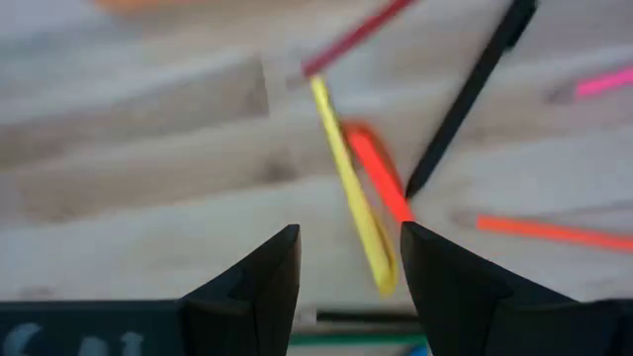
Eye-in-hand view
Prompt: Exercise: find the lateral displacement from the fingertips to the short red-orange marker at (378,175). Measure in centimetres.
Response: right: 2.5

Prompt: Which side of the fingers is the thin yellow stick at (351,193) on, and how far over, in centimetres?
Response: right: 0.9

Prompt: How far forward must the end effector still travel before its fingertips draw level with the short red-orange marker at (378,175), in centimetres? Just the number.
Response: 8.9

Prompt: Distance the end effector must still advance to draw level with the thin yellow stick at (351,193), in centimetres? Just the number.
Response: 8.6

